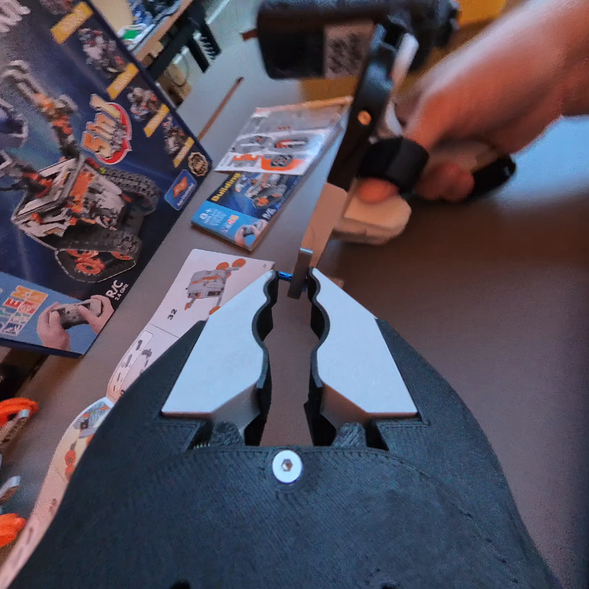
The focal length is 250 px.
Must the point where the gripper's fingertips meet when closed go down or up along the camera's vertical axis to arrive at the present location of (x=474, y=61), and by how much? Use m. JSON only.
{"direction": "up", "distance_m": 0.104}

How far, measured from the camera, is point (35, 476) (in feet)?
0.811

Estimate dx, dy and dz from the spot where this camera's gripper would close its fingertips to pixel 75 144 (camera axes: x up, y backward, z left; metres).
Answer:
(0.134, -0.092, 0.217)

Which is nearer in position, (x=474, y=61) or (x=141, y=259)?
(x=474, y=61)

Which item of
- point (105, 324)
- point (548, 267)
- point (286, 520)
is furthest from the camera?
point (105, 324)

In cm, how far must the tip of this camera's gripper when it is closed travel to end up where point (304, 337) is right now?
6.6

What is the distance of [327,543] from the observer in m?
0.041

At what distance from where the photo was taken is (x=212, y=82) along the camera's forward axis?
54.0 cm

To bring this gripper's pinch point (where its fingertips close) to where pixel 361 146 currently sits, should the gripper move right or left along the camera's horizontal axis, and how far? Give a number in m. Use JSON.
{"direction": "right", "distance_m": 0.039}

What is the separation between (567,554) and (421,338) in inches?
4.13

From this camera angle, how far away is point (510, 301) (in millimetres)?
152

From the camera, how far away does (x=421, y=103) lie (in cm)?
13.6

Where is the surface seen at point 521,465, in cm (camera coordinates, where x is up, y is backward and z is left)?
(-8.4, -12.2, -11.2)

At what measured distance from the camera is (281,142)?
1.065 ft

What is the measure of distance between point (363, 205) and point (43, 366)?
1.449ft

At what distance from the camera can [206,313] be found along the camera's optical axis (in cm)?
24.9

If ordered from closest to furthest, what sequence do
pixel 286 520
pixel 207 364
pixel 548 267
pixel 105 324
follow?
pixel 286 520, pixel 207 364, pixel 548 267, pixel 105 324

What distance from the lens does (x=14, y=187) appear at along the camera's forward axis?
221 millimetres

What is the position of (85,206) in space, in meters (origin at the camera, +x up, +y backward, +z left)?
(0.094, -0.263, 0.223)

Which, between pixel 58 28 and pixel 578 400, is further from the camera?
pixel 58 28

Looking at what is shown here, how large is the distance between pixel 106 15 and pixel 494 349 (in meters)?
2.272

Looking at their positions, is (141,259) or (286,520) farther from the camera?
(141,259)

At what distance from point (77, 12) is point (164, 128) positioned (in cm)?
10.3

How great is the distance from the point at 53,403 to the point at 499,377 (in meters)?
0.426

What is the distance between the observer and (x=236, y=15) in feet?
11.329

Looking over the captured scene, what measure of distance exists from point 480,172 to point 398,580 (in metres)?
0.205

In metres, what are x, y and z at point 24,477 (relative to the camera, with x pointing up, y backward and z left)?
(-0.187, -0.252, 0.276)
